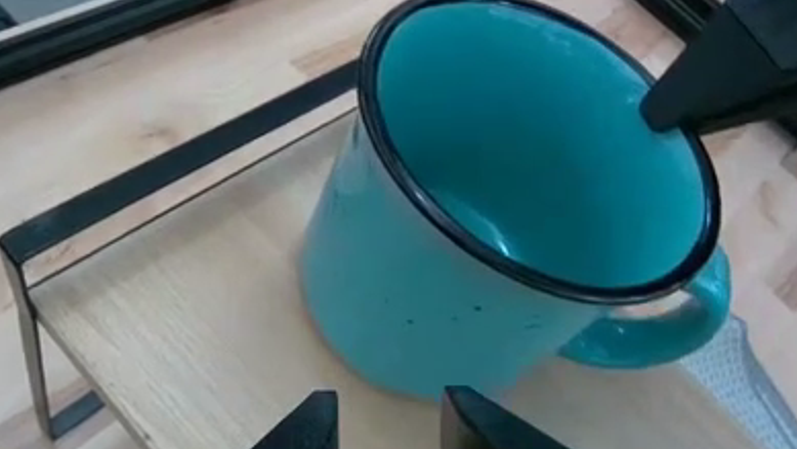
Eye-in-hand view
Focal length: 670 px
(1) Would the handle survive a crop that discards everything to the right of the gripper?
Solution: No.
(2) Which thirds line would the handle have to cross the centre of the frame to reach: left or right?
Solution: Left.
